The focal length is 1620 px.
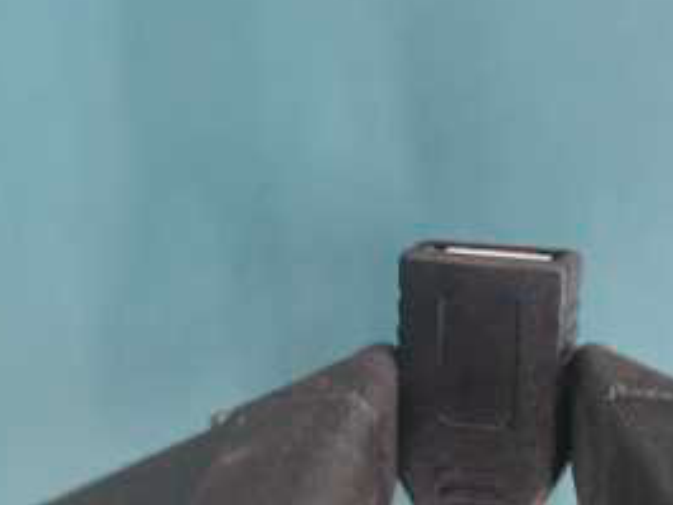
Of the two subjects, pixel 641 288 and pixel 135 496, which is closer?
pixel 135 496

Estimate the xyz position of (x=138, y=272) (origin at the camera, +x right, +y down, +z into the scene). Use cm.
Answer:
(-2.3, 0.2, 19.2)

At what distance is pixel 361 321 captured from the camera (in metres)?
0.190

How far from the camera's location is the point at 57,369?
0.195 m

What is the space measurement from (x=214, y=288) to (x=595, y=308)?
45 millimetres

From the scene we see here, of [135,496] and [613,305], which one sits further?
[613,305]

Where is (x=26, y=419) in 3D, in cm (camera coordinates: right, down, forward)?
(-3.7, 2.0, 19.7)

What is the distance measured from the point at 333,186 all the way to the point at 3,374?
4.6 cm

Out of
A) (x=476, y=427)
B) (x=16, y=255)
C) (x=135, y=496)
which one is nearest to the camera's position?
(x=135, y=496)

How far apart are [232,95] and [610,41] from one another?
4.4cm

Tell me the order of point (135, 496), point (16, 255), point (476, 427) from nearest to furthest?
point (135, 496) → point (476, 427) → point (16, 255)

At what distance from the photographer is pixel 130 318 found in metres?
0.193

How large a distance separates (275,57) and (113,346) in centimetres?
4.0

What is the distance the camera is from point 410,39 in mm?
184

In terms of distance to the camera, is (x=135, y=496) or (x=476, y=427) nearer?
(x=135, y=496)

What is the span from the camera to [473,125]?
185mm

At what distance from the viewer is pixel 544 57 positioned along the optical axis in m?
0.183

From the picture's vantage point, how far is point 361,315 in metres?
0.189

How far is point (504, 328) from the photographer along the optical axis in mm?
157

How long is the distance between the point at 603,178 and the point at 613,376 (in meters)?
0.047

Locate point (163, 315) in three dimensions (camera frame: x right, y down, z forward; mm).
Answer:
(-20, 8, 193)

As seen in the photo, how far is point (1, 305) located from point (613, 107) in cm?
7.6

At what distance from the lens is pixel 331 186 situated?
18.8cm
